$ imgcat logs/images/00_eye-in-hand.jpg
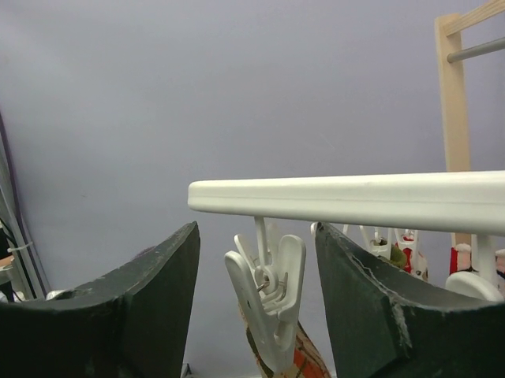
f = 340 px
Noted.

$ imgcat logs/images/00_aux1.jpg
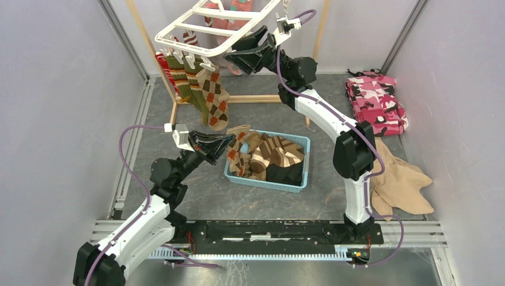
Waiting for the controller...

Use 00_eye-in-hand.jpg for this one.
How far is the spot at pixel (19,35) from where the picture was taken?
67.7 centimeters.
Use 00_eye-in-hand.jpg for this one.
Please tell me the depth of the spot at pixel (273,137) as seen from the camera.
65.0 centimeters.
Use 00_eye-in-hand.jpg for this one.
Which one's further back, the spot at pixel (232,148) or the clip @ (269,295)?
The spot at pixel (232,148).
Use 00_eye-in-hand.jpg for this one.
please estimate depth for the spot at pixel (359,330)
8.4 centimeters.
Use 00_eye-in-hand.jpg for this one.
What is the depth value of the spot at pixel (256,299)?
12.7 centimeters.
